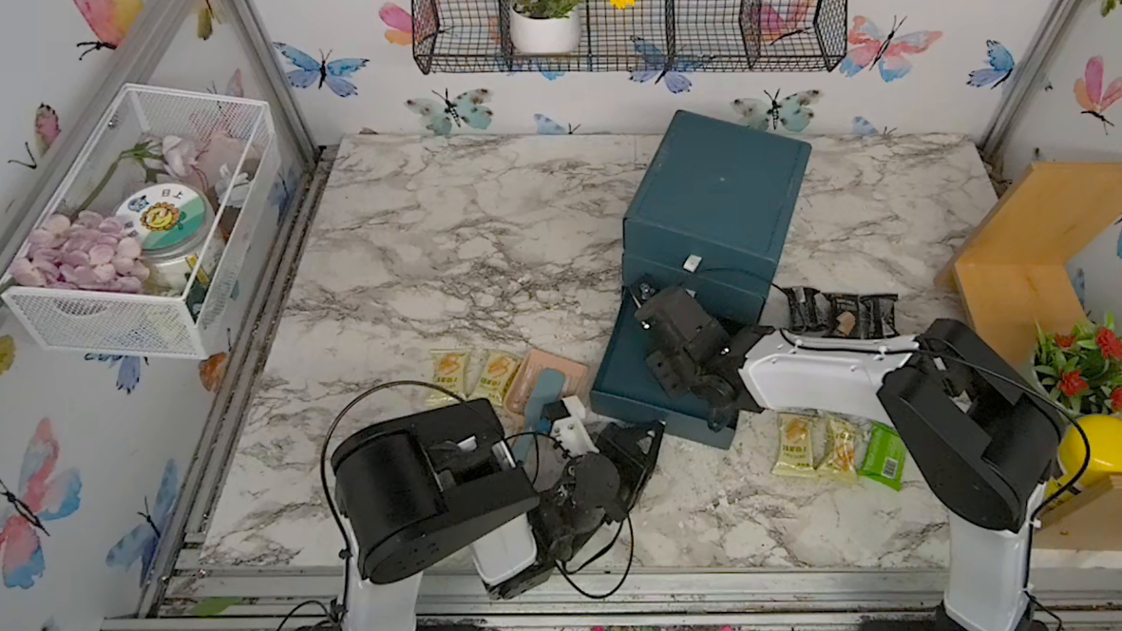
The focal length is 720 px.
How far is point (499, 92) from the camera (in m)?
1.188
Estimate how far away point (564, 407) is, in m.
0.859
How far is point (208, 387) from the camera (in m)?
0.990
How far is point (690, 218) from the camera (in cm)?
84.8
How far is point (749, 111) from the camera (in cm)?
122.3
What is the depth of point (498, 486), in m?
0.515
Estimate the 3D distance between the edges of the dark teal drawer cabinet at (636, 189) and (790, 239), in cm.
19.3
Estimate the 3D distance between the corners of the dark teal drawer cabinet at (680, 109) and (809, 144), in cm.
17.3
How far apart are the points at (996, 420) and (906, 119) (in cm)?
79.3
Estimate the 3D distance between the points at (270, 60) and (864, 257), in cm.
95.5
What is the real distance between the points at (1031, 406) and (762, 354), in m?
0.223
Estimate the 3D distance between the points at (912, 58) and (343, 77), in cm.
90.9
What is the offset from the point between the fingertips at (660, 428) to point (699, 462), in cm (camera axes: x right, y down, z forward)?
4.9, 4.5, 0.6
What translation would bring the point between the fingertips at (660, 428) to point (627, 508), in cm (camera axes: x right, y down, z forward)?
-4.2, 7.4, -6.6
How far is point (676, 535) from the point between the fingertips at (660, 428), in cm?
12.3
